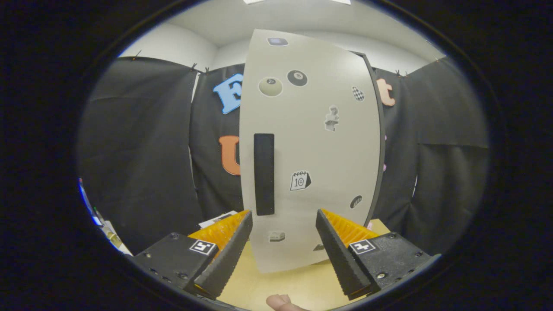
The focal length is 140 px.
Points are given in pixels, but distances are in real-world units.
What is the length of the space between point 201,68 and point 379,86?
1.484 metres

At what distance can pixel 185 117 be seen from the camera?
0.842m

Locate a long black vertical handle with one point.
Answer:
[264,173]

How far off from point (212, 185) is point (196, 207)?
29.5 cm

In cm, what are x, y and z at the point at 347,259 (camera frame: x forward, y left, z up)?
(6.2, -4.3, -7.3)

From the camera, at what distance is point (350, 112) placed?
25.9 centimetres

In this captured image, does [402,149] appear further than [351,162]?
Yes

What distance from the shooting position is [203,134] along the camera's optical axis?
90.7cm

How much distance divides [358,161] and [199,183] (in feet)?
3.583

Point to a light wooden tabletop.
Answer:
(285, 285)

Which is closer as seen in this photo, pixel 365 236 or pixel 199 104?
pixel 365 236

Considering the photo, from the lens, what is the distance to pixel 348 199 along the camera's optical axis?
11.62 inches

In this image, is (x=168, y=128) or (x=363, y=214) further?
(x=168, y=128)

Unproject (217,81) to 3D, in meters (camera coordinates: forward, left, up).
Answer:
(0.855, 0.494, 0.713)

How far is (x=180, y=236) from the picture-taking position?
0.228 feet

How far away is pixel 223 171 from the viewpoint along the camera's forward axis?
0.946m

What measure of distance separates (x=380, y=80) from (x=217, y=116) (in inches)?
51.30

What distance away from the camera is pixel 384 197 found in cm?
84.7

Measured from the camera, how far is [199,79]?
2.774ft
